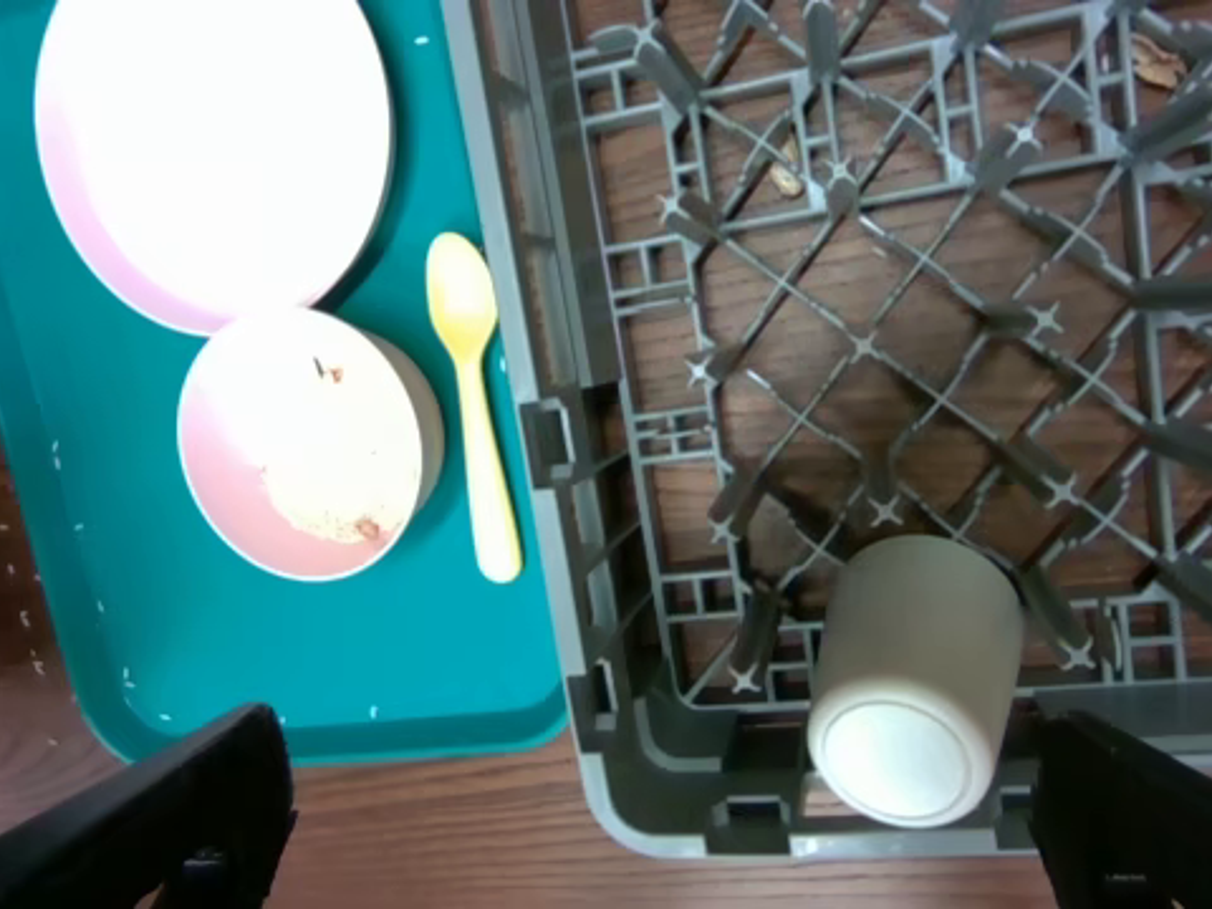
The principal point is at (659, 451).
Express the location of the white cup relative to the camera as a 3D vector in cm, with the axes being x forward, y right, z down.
(26.8, 8.8, 5.6)
